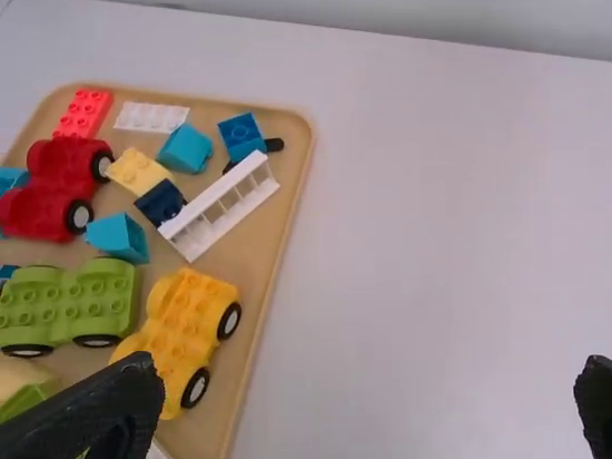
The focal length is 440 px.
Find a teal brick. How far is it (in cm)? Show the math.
Pixel: (186, 149)
Opposite edges: (174, 171), (200, 132)
Size in the image = sqrt((200 - 174)**2 + (171 - 132)**2) = 47 px
Real size ~ 4.1 cm
Depth = focal length * real size / size in the image = 440 * 4.1 / 47 = 38.4 cm
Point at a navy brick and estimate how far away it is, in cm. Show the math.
Pixel: (161, 202)
Opposite edges: (146, 215), (178, 190)
Size in the image = sqrt((178 - 146)**2 + (215 - 190)**2) = 41 px
Real size ~ 3.1 cm
Depth = focal length * real size / size in the image = 440 * 3.1 / 41 = 33.3 cm
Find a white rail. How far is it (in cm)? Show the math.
Pixel: (219, 206)
Opposite edges: (174, 245), (270, 168)
Size in the image = sqrt((270 - 174)**2 + (245 - 168)**2) = 123 px
Real size ~ 9.6 cm
Depth = focal length * real size / size in the image = 440 * 9.6 / 123 = 34.3 cm
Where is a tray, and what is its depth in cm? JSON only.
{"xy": [292, 132], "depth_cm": 40.1}
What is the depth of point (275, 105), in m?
0.42
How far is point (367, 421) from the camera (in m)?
0.29
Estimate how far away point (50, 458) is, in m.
0.06
